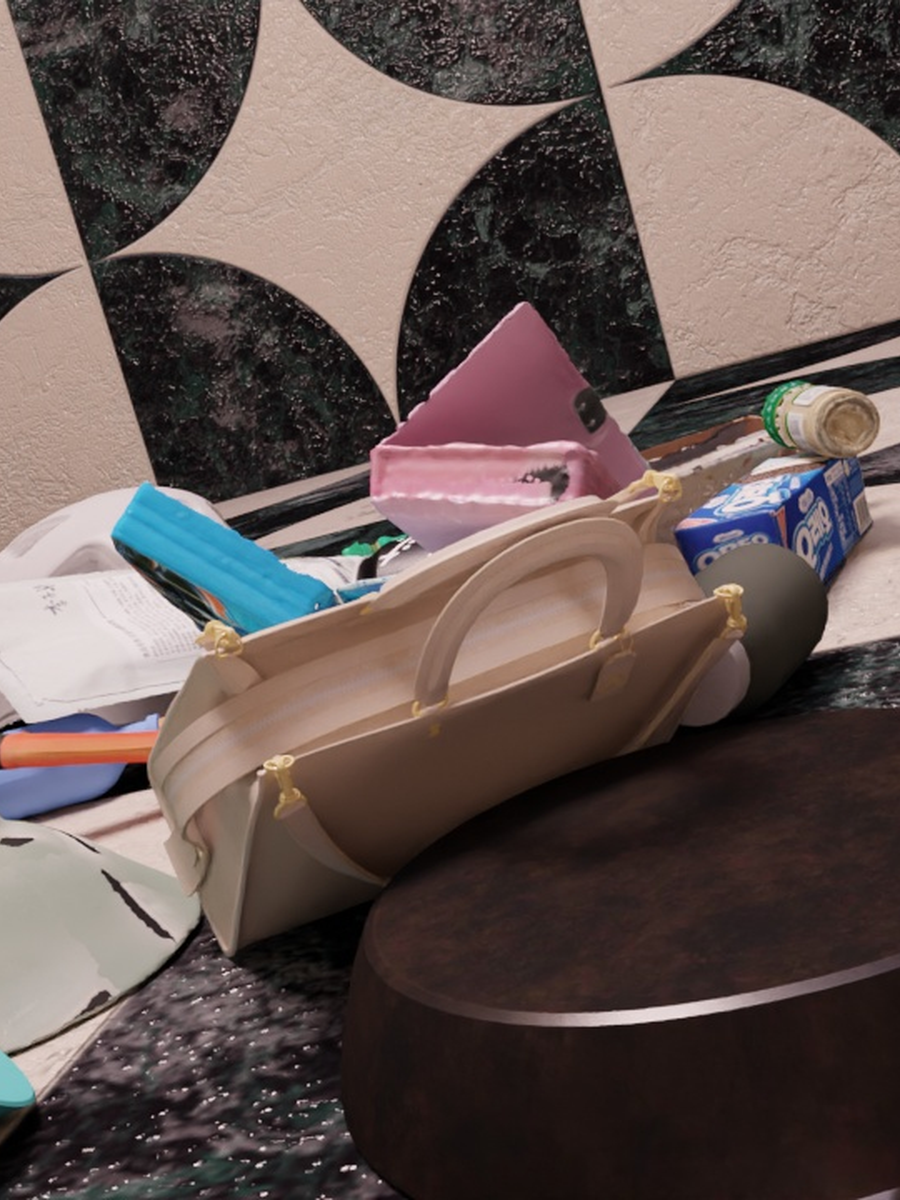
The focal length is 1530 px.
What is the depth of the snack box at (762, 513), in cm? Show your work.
Opposite edges: (677, 525), (871, 524)
True size ≈ 11.0 cm
Apparent size = √((871 - 677)² + (525 - 524)²) = 194 px
Distance = focal length · true size / apparent size = 1530 · 11.0 / 194 = 86.8 cm
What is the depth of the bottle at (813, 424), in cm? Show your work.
Opposite edges: (760, 412), (879, 430)
True size ≈ 7.0 cm
Apparent size = √((879 - 760)² + (430 - 412)²) = 120 px
Distance = focal length · true size / apparent size = 1530 · 7.0 / 120 = 89.2 cm
